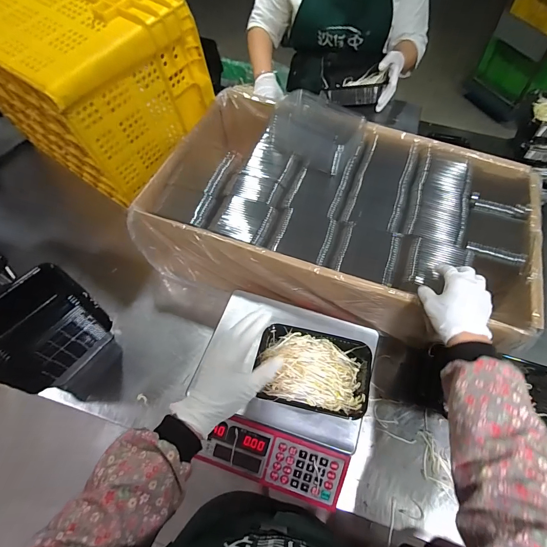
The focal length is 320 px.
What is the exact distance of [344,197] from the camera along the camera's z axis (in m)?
0.660

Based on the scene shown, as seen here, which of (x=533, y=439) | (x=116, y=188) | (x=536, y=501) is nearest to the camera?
(x=536, y=501)

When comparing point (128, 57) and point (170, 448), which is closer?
point (170, 448)

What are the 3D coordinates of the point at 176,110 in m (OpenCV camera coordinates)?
(-0.222, -0.375, 0.784)

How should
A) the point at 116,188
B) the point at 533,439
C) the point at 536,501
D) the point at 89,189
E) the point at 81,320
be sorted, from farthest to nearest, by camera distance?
1. the point at 89,189
2. the point at 116,188
3. the point at 81,320
4. the point at 533,439
5. the point at 536,501

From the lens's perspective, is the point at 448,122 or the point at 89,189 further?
the point at 448,122

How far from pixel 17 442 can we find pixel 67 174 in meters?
1.251

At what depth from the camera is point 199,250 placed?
2.085 feet

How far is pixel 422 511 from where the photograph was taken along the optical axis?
51.7cm

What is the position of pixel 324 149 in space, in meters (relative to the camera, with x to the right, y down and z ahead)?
(0.115, -0.266, 0.705)

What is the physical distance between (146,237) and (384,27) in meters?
0.897

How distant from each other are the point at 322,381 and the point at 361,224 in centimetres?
51.6

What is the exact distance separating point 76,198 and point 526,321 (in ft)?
3.558

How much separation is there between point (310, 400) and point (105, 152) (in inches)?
25.37

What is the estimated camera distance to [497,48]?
6.927 ft

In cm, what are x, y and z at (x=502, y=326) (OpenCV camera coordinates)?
(36.9, 8.6, 48.0)

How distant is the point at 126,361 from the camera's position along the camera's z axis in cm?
68.8

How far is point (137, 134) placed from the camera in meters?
0.743

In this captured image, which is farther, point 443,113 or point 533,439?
point 443,113

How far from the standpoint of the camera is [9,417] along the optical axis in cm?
145.9

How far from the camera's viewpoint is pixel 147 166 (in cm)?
80.4

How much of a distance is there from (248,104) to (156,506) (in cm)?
83.0

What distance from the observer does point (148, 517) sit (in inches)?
13.41
